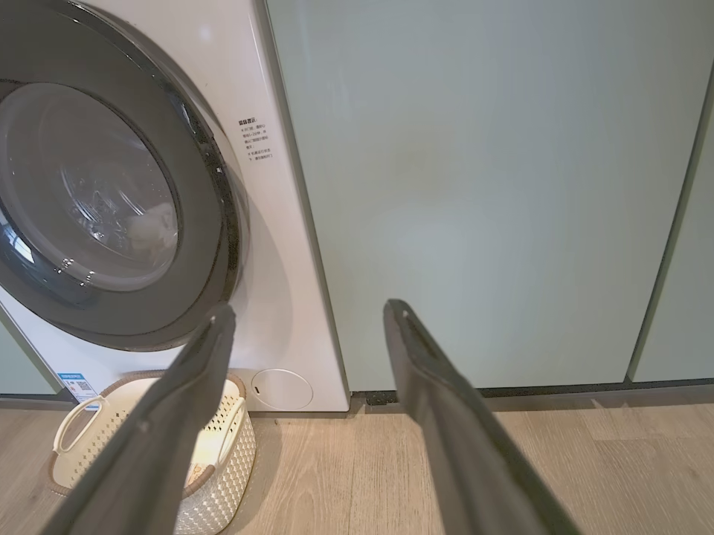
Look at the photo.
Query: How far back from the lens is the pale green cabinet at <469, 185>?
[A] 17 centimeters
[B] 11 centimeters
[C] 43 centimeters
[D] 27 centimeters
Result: [C]
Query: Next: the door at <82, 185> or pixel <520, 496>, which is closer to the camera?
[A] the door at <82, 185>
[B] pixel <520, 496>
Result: [B]
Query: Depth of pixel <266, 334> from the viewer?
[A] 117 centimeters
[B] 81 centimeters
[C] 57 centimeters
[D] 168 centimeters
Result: [C]
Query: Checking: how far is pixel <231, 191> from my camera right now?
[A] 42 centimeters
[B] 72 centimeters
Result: [A]
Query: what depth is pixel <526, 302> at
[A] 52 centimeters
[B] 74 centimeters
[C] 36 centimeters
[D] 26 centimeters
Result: [A]
